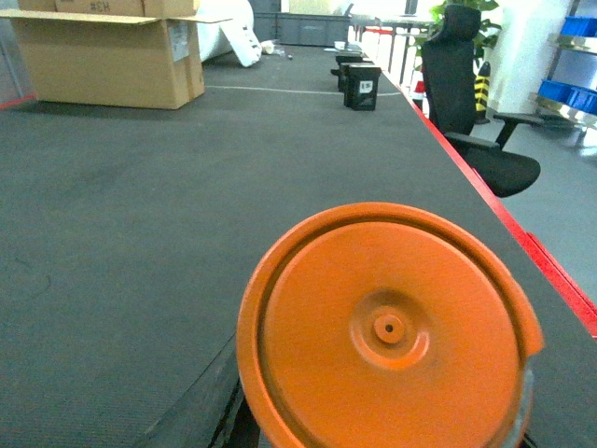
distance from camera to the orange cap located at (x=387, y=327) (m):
0.07
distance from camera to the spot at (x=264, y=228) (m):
0.59
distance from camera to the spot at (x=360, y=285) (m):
0.06
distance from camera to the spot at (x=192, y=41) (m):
1.22
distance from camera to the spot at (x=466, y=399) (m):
0.06
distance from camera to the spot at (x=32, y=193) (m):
0.66
